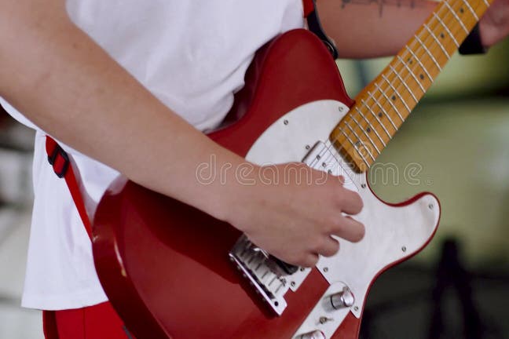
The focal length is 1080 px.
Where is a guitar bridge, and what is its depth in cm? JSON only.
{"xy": [261, 273], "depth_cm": 105.0}
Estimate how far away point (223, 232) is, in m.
1.038
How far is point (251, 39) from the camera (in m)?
1.102
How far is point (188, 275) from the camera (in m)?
1.011
